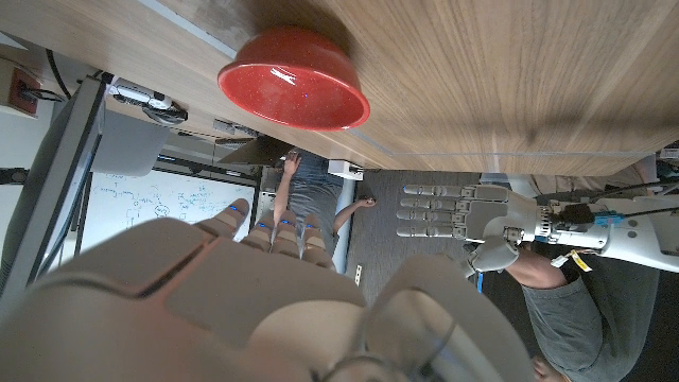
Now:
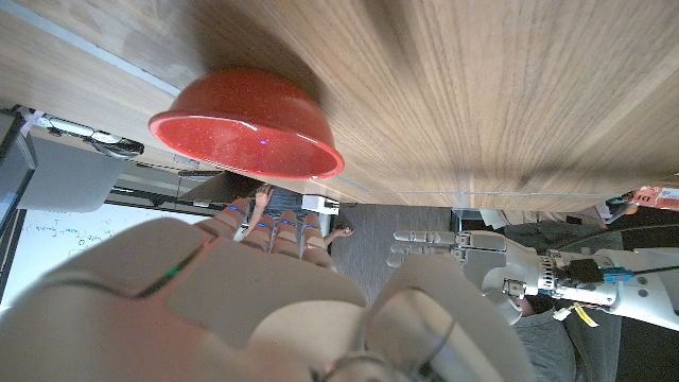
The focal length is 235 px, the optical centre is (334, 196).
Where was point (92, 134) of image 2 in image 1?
[149, 100]
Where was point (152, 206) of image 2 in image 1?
[191, 173]
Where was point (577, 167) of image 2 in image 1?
[600, 118]
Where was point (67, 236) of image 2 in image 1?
[124, 197]
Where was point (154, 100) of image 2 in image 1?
[210, 61]
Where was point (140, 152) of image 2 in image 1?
[185, 118]
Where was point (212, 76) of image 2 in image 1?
[263, 34]
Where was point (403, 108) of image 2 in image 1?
[424, 59]
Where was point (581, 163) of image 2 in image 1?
[604, 114]
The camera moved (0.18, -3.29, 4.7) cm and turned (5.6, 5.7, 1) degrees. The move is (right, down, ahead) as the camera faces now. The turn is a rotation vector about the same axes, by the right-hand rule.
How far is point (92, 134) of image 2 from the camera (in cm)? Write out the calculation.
In image 1: (149, 100)
Lens distortion: small, but non-square pixels can throw off triangulation
Estimated depth ≈ 52.7 cm
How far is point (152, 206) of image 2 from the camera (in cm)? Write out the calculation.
In image 1: (191, 173)
Lens distortion: small
Without the rotation = (191, 173) rotated by (-5.6, -5.7, -1) degrees = (157, 198)
Parallax in y = 198 - 206 = -8 px, too small to triangulate
Estimated depth ≈ 163.9 cm
